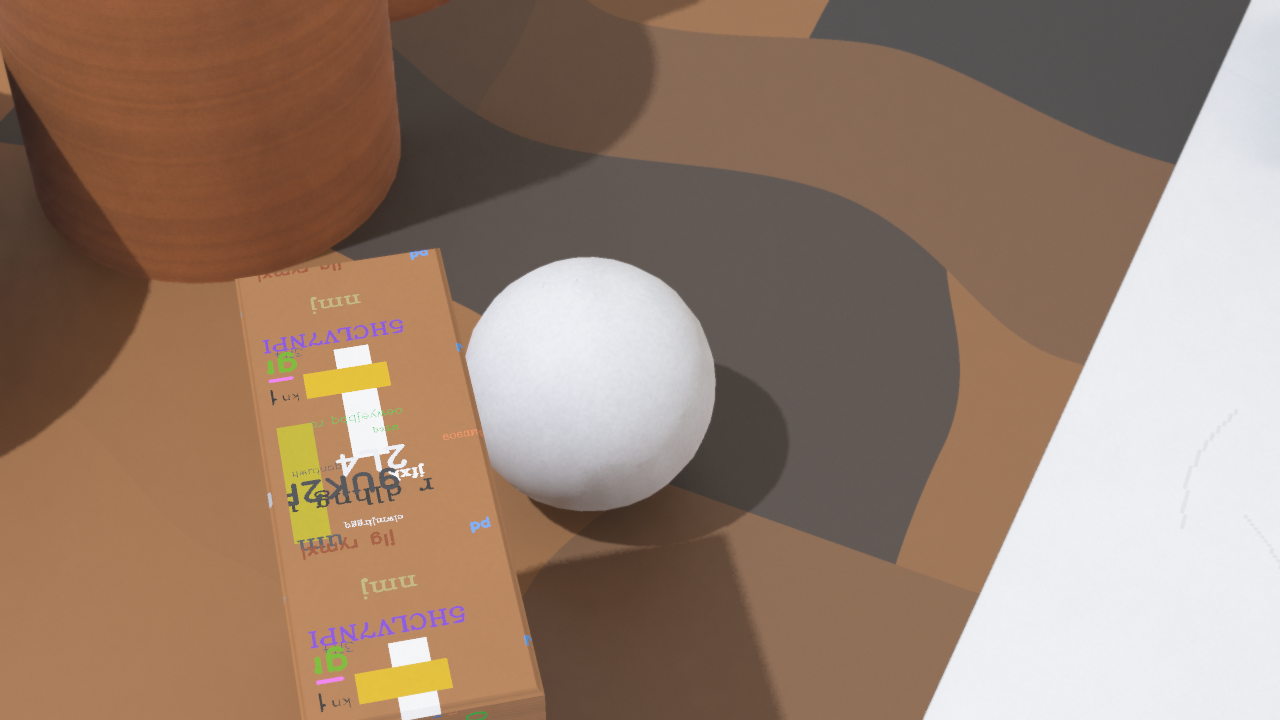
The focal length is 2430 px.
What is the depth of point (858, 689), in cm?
39.4
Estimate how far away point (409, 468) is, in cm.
31.5
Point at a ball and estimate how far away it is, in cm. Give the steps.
Location: (590, 383)
Opposite edges: (566, 259), (624, 505)
Size in the image = √((624 − 566)² + (505 − 259)²) = 253 px
Real size ≈ 4.2 cm
Distance = focal length × real size ÷ size in the image = 2430 × 4.2 ÷ 253 = 40.3 cm
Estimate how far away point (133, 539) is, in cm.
41.6
